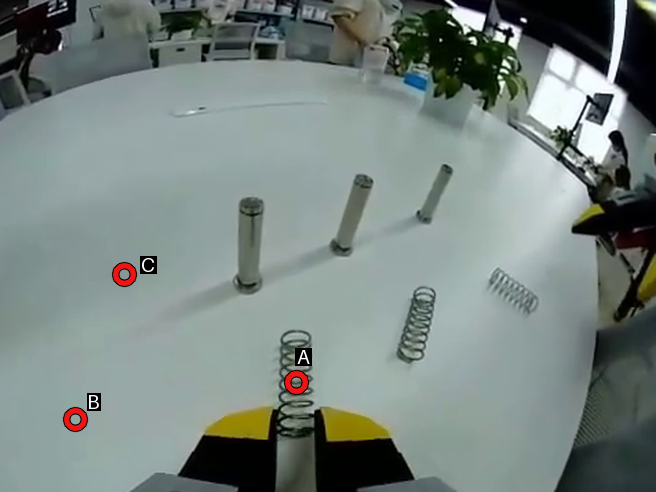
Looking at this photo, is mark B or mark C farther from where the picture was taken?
Mark C
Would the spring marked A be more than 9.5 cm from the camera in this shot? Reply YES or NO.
YES
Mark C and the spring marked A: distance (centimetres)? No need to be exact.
13 cm
